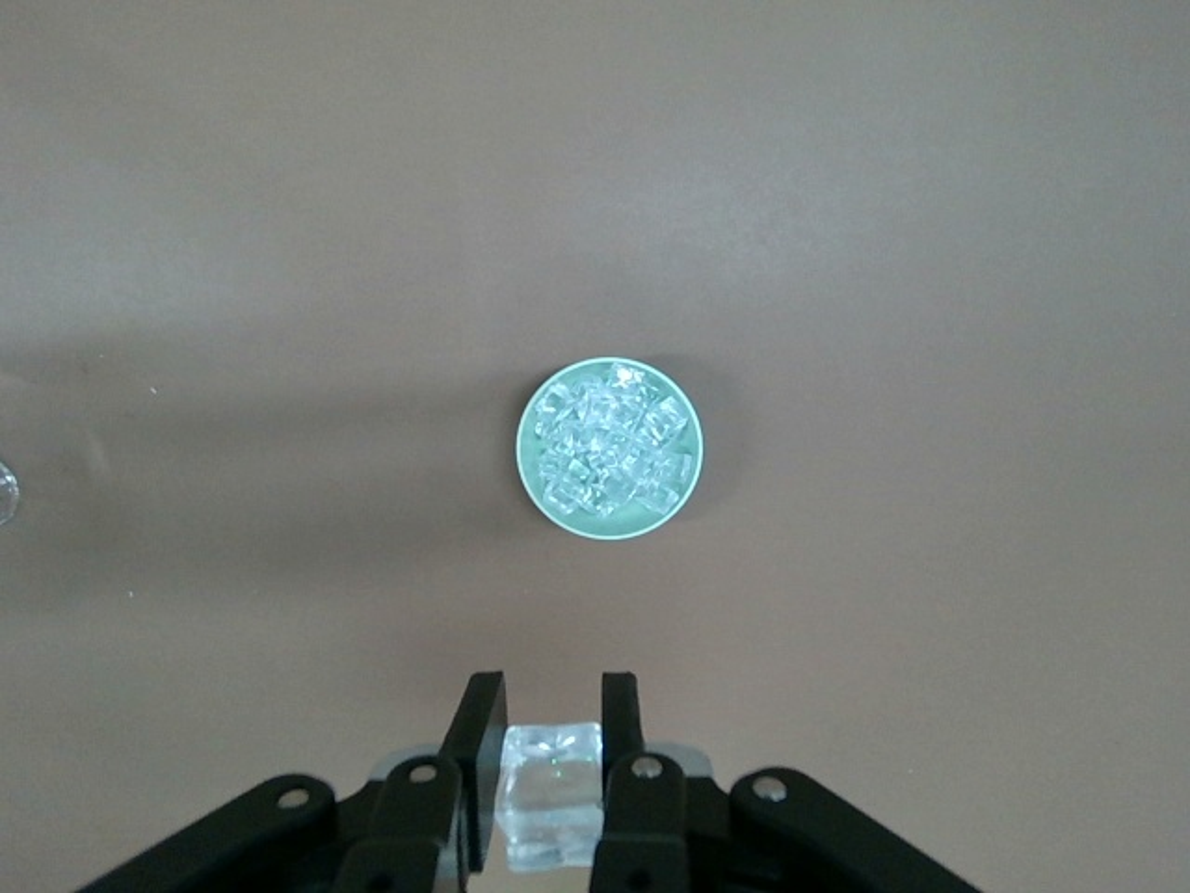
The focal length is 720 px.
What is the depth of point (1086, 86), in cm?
50.6
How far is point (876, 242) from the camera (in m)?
0.533
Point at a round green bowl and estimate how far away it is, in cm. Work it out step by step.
Position in the image: (634, 519)
Edge pixels: (515, 448), (701, 448)
Span in the image = 701 - 515 = 186 px
True span ≈ 13.5 cm
Distance from the camera = focal length * true span / span in the image = 720 * 13.5 / 186 = 52.3 cm
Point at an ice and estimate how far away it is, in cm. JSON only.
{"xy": [551, 763], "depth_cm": 14.8}
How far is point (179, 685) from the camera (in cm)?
63.0
